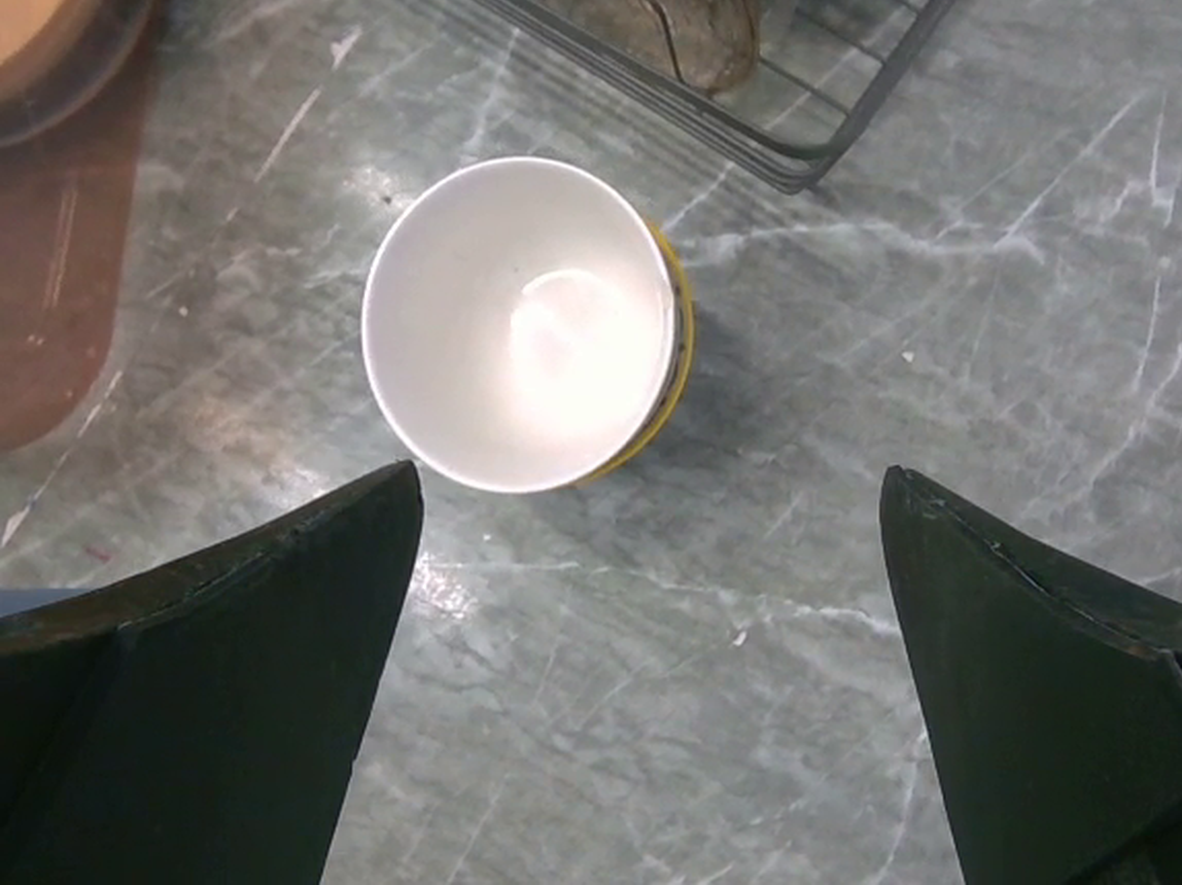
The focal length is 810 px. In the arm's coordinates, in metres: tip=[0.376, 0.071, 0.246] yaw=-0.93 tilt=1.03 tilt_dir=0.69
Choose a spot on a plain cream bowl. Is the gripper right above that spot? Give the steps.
Plain cream bowl: at (519, 309)
Going straight down, the gripper lands at: (715, 500)
Gap right in the image ≈ -0.081 m
Gap up in the image ≈ 0.080 m
Image right, in the arm's axes = (cos(yaw), sin(yaw)) = (cos(-0.93), sin(-0.93)) = (0.598, -0.802)
Image up, in the arm's axes = (-sin(yaw), cos(yaw)) = (0.802, 0.598)
Move = gap right × image right + gap up × image up = -0.081 × (0.598, -0.802) + 0.080 × (0.802, 0.598) = (0.016, 0.113) m
Goal = tip + move = (0.376, 0.071) + (0.016, 0.113) = (0.392, 0.184) m
Distance to move = √(0.016² + 0.113²) = 0.114 m
Lined up (within 0.02 m)? 0.114 ≥ 0.02, so no
